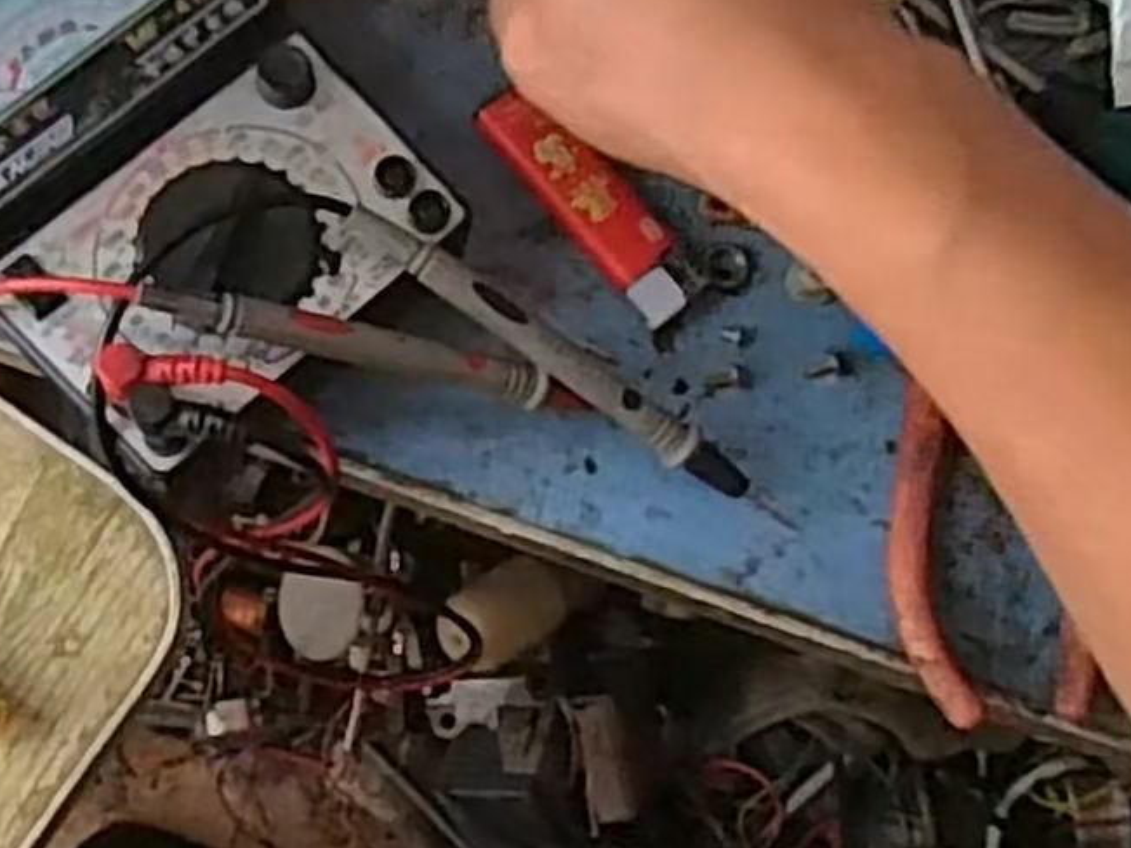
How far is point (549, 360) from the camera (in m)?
0.348
